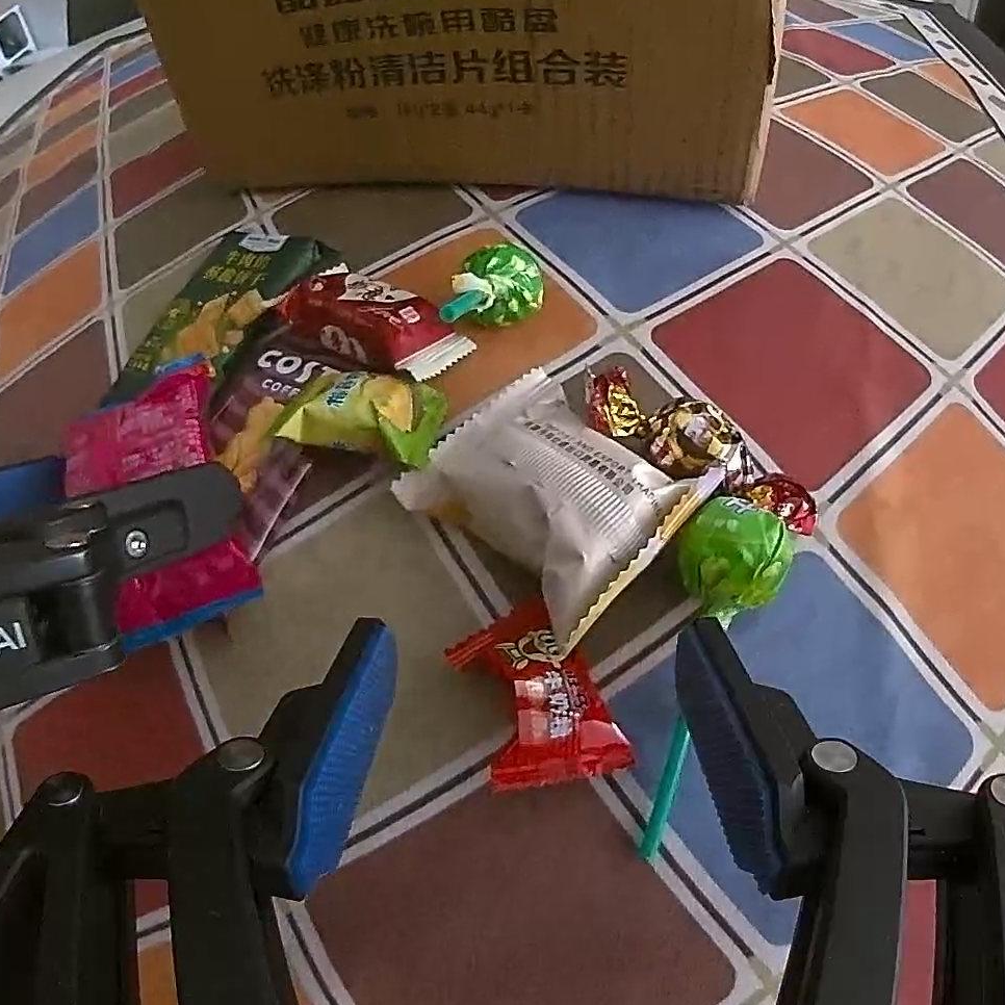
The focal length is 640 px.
To centre the green packet at (350, 411) by trimming the frame, which side should I trim, right or left? Answer: right
To grab the green packet at (350, 411) from the side while staying clear of the white packet at (523, 477), approach from its right or left side, camera's view? Answer: left
